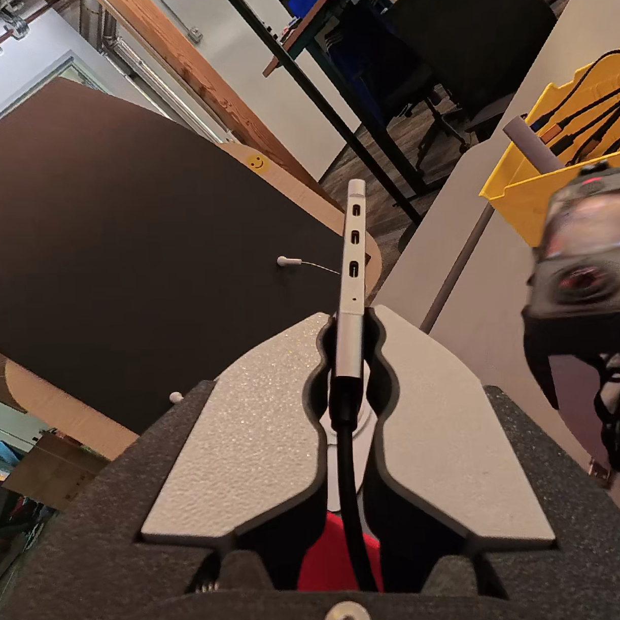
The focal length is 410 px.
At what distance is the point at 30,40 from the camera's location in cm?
364.2

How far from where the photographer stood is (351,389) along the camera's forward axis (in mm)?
105

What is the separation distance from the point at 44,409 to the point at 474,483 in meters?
0.39

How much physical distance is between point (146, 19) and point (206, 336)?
3.06 metres

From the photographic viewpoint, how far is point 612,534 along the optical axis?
5.7 centimetres

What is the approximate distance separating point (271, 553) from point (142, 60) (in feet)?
17.84

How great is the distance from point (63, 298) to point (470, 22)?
58.32 inches

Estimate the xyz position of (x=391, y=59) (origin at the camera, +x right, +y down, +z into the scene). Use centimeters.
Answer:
(59.4, -170.9, 292.0)

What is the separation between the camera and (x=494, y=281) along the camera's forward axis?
507 millimetres

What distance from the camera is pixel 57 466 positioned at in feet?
9.22

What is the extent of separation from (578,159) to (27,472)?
3.31 meters

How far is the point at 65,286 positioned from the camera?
0.41 m

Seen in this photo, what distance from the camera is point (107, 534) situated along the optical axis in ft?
0.21

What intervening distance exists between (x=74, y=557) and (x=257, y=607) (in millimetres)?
30

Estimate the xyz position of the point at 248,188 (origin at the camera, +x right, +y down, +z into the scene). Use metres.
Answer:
(-0.062, -0.130, 0.471)

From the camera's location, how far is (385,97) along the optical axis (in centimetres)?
292.4

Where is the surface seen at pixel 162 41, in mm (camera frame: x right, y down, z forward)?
(-879, -1637, 2792)

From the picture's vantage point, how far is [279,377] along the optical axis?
0.316 feet
